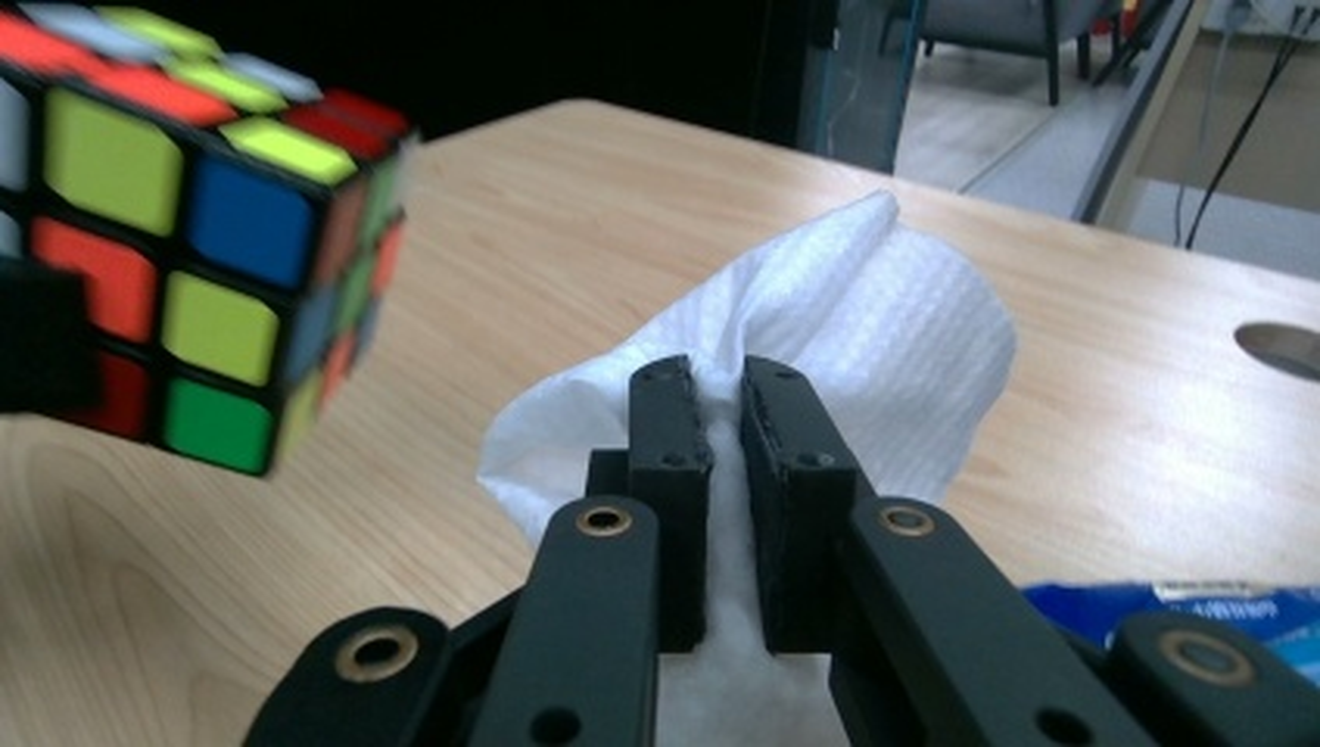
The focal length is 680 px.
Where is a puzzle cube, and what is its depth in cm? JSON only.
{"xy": [203, 172], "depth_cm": 9.3}
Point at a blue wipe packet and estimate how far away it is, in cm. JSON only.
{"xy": [1271, 614], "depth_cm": 18.0}
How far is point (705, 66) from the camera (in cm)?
134.3
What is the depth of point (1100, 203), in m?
1.398
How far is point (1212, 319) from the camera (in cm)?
33.0
